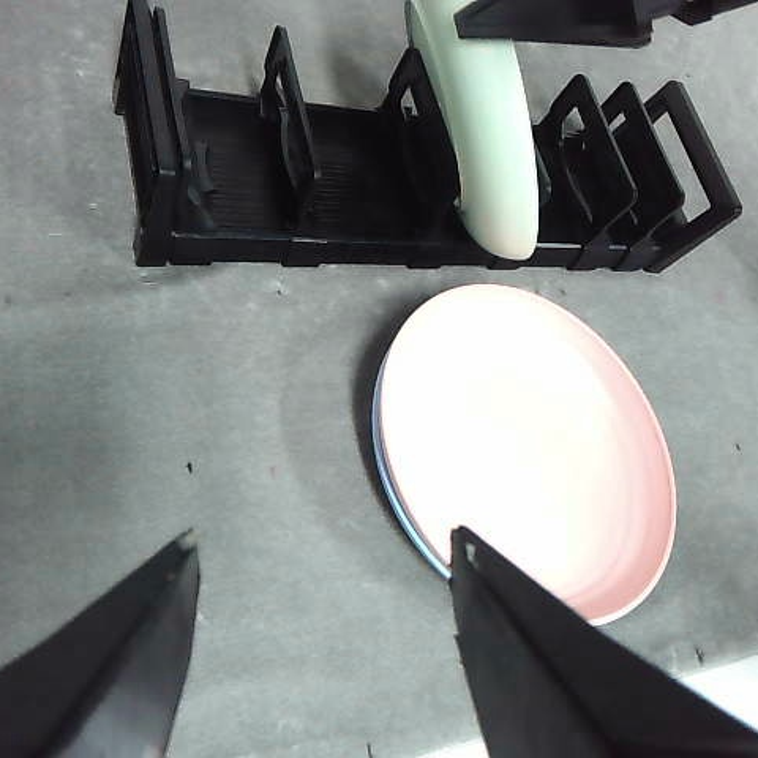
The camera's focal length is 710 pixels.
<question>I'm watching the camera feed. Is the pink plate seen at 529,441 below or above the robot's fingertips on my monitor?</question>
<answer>above</answer>
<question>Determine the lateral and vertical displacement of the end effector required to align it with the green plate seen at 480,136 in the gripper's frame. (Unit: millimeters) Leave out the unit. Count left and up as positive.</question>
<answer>(-75, 59)</answer>
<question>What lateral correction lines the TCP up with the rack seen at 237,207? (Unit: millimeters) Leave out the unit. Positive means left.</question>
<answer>54</answer>
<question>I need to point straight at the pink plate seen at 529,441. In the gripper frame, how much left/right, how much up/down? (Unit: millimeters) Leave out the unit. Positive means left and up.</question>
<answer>(-124, -119)</answer>
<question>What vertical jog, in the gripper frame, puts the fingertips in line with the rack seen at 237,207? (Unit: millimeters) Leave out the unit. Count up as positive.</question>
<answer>18</answer>
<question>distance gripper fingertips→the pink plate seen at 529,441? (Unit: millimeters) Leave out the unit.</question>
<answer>342</answer>
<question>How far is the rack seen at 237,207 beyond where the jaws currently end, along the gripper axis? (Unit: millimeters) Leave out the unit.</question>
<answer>332</answer>
